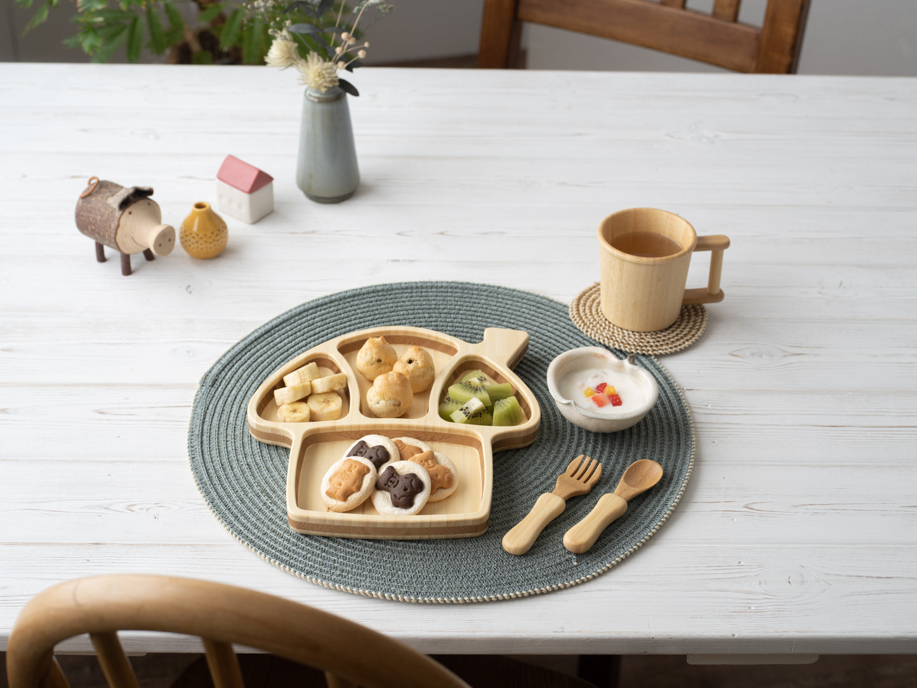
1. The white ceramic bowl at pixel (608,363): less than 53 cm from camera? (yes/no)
no
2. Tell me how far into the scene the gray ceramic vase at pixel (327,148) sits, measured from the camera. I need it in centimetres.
Somewhere near 116.8 cm.
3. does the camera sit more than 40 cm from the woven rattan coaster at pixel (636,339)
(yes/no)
yes
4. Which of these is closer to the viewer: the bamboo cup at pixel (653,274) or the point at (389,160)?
I'd say the bamboo cup at pixel (653,274).
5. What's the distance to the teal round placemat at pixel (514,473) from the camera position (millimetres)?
Somewhere near 932 mm.
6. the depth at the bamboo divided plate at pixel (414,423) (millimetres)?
943 mm, roughly.
